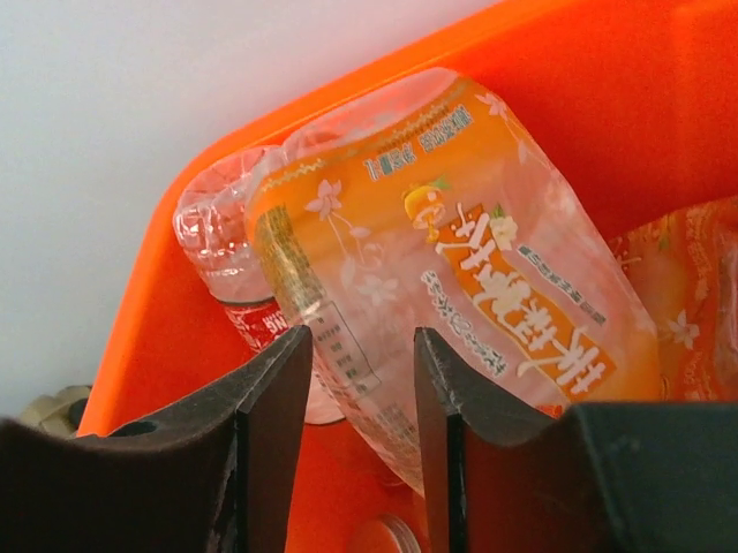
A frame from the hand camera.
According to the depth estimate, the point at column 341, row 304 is 14.5 centimeters from the camera.
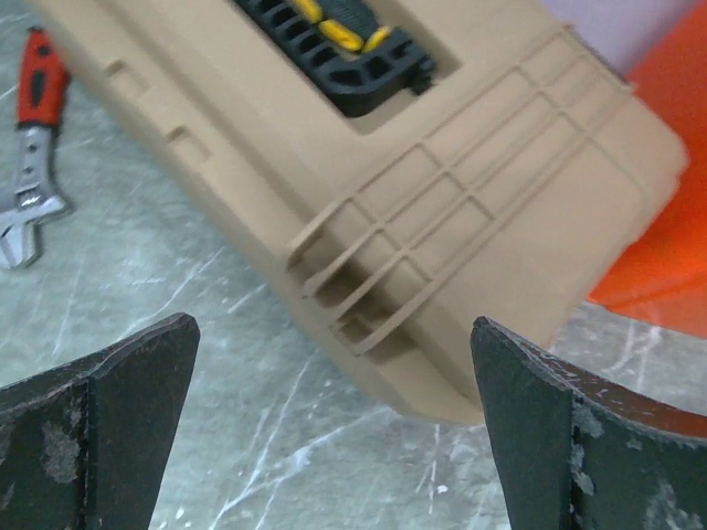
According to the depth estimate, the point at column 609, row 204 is 24.8 centimeters from the camera.
